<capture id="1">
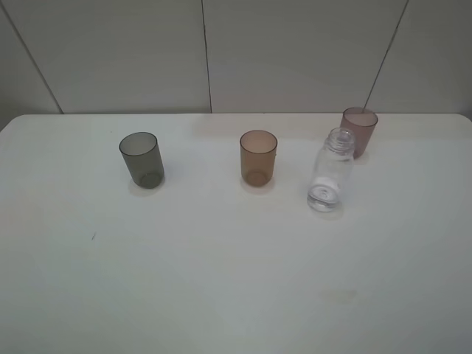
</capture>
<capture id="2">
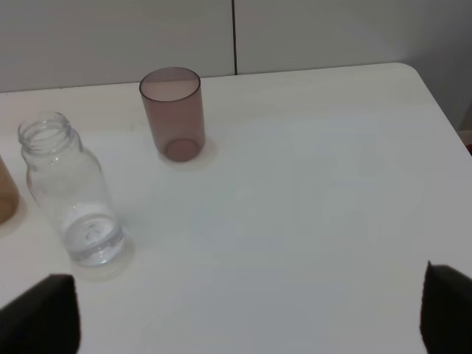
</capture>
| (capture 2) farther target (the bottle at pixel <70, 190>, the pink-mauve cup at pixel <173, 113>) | pink-mauve cup |
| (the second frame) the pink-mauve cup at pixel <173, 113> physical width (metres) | 0.064 |
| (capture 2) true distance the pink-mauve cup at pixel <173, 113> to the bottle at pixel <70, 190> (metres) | 0.158 |
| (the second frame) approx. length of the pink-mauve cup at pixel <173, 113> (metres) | 0.112 |
